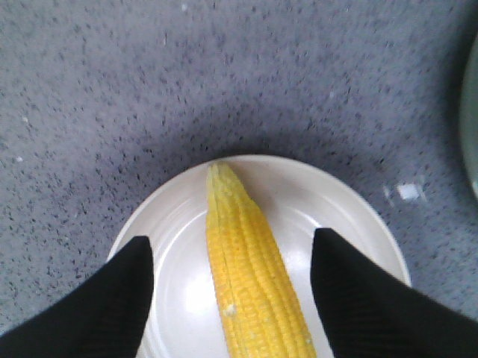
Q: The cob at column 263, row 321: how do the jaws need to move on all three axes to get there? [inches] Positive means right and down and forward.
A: 0.7, 2.7, 1.6
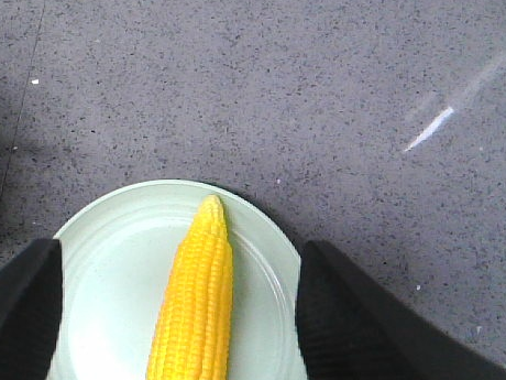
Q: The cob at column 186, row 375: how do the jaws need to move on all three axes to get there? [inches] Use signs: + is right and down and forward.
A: 0.2, 6.8, 5.9
